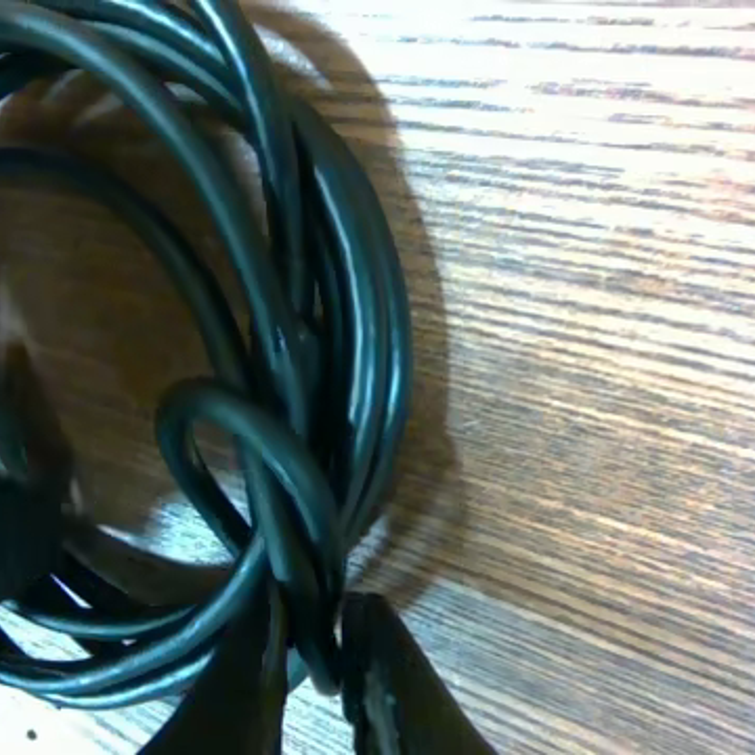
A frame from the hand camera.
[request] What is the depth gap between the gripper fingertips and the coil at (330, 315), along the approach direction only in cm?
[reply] 2.2
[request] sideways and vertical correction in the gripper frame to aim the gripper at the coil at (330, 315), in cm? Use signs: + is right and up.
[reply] [0.1, 3.8]
